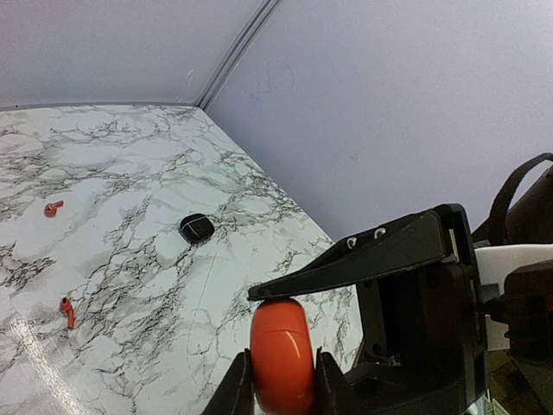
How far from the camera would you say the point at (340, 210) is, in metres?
0.746 m
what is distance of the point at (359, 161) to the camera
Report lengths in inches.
27.4 in
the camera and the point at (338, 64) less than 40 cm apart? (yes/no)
no
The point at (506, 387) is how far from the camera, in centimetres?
209.0 cm
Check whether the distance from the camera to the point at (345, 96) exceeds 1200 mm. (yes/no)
no
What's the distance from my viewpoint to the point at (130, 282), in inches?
12.5 in
